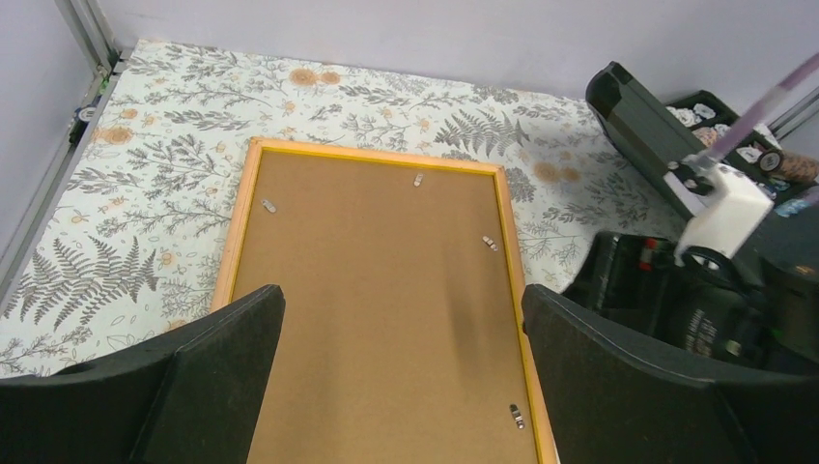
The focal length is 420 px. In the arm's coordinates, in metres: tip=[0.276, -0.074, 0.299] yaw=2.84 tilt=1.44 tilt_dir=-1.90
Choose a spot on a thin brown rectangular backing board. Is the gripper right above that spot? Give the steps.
Thin brown rectangular backing board: pixel (399, 374)
Spot straight below the gripper: (349, 418)
Offset right in the image ≈ 0.046 m
Offset up in the image ≈ 0.043 m
Image right, in the arm's axes = (cos(yaw), sin(yaw)) = (cos(2.84), sin(2.84)) = (-0.955, 0.297)
Image up, in the arm's axes = (-sin(yaw), cos(yaw)) = (-0.297, -0.955)
Move = offset right * image right + offset up * image up = 0.046 * (-0.955, 0.297) + 0.043 * (-0.297, -0.955) = (-0.057, -0.027) m
Goal = tip + move = (0.276, -0.074) + (-0.057, -0.027) = (0.219, -0.101) m
Distance to move = sqrt((-0.057)^2 + (-0.027)^2) = 0.063 m
Lined up (within 0.02 m)? 0.063 >= 0.02, so no
